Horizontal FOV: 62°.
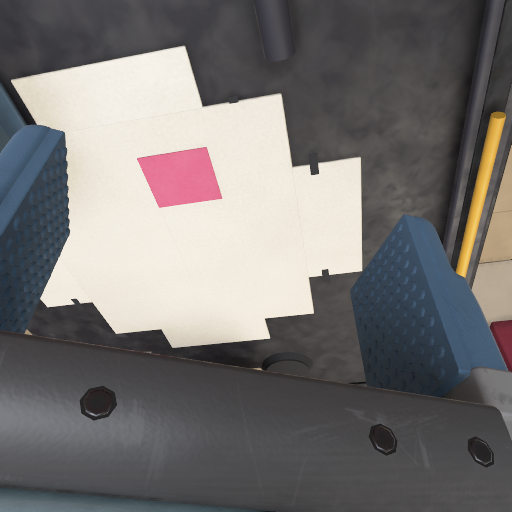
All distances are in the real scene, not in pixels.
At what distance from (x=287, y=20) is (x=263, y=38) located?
3.0 cm

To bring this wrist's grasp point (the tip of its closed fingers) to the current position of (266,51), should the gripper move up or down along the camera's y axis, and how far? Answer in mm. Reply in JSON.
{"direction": "up", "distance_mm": 212}

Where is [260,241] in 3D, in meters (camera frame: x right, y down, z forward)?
(0.007, -0.024, 0.708)

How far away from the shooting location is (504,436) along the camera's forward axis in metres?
0.074

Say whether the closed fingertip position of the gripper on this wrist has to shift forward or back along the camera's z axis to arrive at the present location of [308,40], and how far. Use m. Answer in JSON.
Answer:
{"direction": "forward", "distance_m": 0.355}

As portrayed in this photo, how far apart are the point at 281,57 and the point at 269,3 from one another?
0.054 m

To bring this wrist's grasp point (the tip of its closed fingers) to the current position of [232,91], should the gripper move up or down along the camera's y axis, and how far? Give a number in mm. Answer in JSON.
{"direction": "up", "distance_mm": 193}

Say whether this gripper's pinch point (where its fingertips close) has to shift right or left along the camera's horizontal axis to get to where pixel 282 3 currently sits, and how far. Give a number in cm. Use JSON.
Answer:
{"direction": "right", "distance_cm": 3.4}

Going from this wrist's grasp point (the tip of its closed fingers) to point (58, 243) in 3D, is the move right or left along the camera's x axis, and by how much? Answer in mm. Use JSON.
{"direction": "left", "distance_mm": 48}

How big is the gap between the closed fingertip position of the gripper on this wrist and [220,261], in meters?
0.616

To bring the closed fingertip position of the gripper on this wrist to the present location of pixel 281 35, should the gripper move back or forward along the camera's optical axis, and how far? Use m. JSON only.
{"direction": "forward", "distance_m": 0.318}

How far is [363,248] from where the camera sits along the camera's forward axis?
0.725 meters

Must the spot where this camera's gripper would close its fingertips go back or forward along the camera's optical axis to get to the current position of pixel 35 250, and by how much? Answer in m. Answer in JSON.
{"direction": "back", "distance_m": 0.027}

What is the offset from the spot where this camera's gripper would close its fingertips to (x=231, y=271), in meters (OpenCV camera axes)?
(-0.036, 0.037, 0.632)

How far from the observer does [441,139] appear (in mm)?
575

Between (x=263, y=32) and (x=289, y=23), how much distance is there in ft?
0.093

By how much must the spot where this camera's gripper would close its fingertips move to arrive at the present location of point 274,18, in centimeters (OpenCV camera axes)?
(2.6, -23.2, 30.6)

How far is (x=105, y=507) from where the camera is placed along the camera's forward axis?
5.2cm

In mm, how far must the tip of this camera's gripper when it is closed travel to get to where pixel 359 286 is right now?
49

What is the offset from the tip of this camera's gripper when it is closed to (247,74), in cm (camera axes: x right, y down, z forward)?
(-0.3, -20.8, 38.3)
